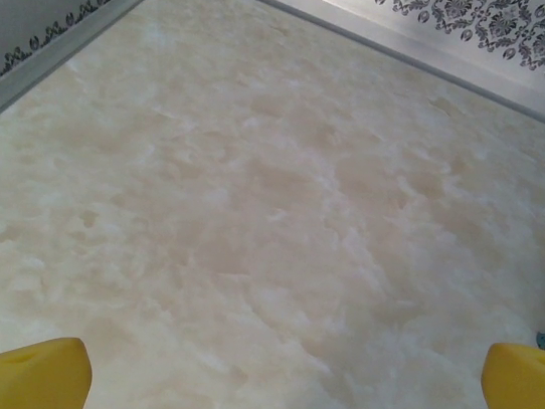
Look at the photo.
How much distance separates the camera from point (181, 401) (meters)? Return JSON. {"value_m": 0.221}
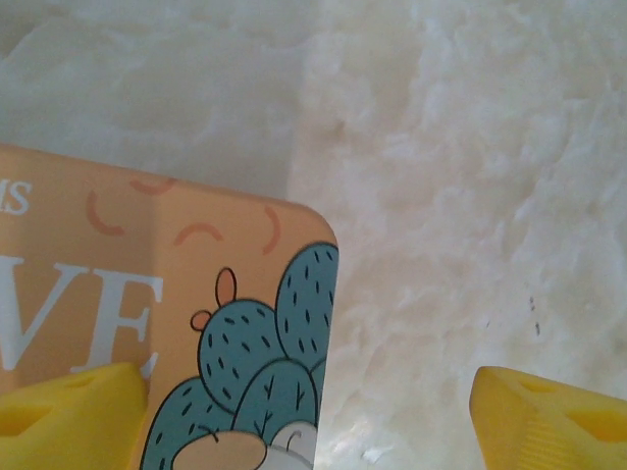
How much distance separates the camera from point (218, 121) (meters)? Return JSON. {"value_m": 0.179}
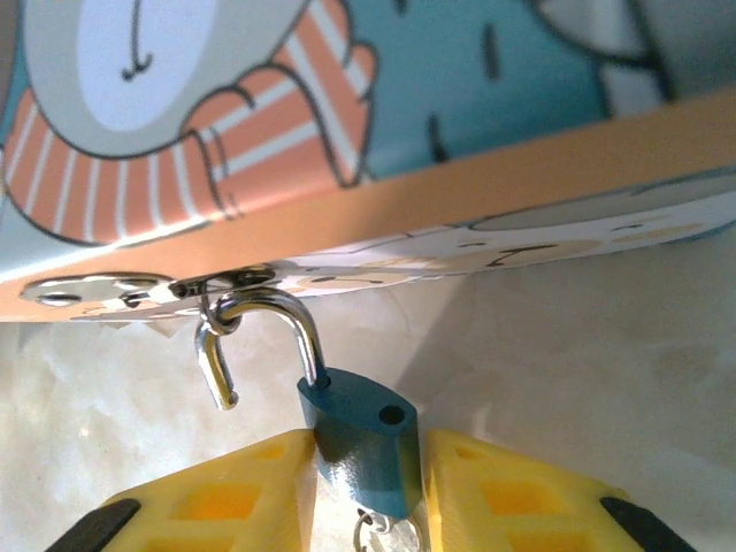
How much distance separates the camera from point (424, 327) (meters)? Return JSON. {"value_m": 0.103}
